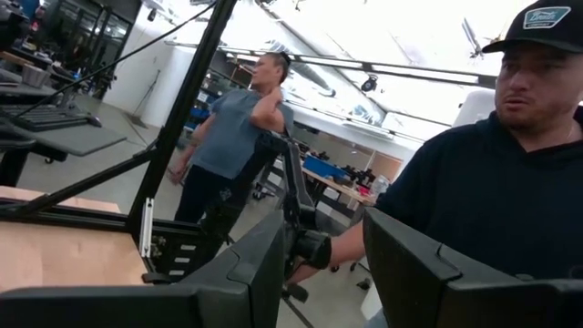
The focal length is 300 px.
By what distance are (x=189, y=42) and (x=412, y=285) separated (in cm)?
568.4

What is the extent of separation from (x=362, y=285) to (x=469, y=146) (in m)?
3.05

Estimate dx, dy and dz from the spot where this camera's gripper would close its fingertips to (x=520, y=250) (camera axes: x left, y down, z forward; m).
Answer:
(-0.378, 0.123, 0.390)

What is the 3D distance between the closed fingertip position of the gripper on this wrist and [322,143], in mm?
5535

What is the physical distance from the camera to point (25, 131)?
90.5 cm

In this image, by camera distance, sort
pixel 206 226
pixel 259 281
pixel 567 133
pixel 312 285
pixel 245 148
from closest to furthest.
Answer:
pixel 259 281, pixel 567 133, pixel 206 226, pixel 245 148, pixel 312 285

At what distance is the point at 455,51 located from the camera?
129.08 inches

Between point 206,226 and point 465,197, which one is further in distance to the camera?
point 206,226

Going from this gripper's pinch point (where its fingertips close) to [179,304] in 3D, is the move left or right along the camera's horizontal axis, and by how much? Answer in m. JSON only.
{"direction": "left", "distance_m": 0.024}

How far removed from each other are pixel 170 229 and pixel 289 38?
447.7 cm

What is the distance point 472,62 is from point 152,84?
16.197ft

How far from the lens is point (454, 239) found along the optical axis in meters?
0.58

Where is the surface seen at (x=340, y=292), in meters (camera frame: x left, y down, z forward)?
(-0.466, 1.266, 2.956)

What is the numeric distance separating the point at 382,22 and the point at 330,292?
305.6cm

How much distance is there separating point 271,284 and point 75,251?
690mm

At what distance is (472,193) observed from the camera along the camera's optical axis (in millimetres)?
566

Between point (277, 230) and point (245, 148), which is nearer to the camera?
point (277, 230)

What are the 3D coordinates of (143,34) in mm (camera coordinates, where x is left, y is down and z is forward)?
(2535, -2239, 4928)

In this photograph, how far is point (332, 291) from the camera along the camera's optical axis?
292.9cm

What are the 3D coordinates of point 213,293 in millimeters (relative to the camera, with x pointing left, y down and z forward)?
(11, 18, 41)

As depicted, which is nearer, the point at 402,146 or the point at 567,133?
the point at 567,133

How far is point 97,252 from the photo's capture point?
62.6 cm

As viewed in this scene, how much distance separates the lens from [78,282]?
521 mm

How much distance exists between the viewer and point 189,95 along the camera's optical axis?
73.4 cm

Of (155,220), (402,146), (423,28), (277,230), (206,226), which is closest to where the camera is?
(277,230)

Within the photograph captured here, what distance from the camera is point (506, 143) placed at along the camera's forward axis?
56.2 cm

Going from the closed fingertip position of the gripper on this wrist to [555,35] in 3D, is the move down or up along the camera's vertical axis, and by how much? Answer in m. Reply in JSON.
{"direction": "up", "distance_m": 0.220}
